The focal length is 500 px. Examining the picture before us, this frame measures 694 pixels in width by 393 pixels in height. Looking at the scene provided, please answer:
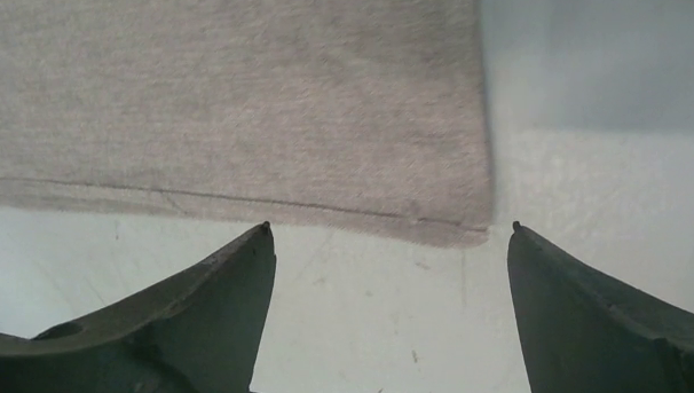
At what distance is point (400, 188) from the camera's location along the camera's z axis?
20.6cm

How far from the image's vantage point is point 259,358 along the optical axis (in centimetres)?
30.8

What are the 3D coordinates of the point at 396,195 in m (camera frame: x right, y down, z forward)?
(0.021, -0.001, 0.209)

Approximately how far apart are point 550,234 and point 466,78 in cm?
6.9

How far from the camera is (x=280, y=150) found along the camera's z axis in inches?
8.84

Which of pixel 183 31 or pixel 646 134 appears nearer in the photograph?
pixel 646 134

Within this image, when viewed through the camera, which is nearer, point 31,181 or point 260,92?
point 260,92

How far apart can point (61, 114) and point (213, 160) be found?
98 millimetres

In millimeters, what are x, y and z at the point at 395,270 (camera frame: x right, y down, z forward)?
(23, 34, 229)

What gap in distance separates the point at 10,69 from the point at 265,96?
0.158 meters

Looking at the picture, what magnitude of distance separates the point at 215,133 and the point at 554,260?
172mm

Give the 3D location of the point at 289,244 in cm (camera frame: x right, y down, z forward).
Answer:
(-2.8, 2.4, 25.0)

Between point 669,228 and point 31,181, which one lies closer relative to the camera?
point 669,228

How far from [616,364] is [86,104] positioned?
270 millimetres

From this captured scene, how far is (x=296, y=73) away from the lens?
202mm

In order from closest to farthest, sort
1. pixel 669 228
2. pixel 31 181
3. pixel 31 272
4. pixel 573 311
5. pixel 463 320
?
pixel 573 311 < pixel 669 228 < pixel 463 320 < pixel 31 181 < pixel 31 272

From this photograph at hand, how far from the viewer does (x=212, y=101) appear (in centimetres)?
22.8

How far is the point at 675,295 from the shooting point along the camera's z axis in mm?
175

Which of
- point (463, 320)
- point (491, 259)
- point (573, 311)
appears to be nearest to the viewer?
point (573, 311)

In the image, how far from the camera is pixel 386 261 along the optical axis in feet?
0.751

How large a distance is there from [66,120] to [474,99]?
22.2 cm

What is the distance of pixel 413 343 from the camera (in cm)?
24.6

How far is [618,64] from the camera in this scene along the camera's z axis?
5.82 inches
